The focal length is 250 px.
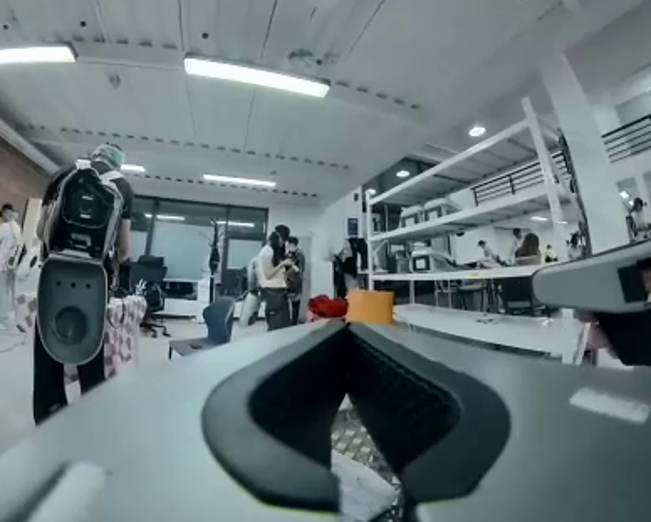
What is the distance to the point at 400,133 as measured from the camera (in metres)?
3.056

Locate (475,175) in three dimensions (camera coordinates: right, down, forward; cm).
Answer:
(138.0, -73.0, 197.8)

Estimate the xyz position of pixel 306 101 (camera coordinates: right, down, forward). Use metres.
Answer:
(-0.243, -1.777, 2.456)

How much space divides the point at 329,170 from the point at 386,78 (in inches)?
95.67

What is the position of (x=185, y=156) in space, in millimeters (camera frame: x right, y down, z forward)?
(-2268, -1549, 3507)

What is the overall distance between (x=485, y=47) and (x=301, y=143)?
107.03 inches

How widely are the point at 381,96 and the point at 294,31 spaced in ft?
4.048

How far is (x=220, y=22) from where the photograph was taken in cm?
135.7

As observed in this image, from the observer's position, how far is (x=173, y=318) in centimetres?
498.2

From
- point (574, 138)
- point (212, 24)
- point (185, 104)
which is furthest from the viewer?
point (185, 104)

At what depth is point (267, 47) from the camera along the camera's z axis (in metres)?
1.663

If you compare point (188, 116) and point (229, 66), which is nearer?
point (229, 66)

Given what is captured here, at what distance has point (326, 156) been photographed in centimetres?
392.0

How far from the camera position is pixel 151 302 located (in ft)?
12.074

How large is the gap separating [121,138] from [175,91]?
5.631ft

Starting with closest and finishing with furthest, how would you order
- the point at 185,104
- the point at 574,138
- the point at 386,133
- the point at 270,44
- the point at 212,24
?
1. the point at 574,138
2. the point at 212,24
3. the point at 270,44
4. the point at 185,104
5. the point at 386,133

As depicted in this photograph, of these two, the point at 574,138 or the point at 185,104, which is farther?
the point at 185,104

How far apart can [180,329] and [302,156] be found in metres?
3.683

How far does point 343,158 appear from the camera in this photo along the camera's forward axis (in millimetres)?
3957

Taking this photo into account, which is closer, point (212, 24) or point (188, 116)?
point (212, 24)

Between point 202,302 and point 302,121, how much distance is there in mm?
4101

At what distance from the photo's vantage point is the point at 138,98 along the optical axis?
220.1 cm

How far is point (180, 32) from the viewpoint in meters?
1.403
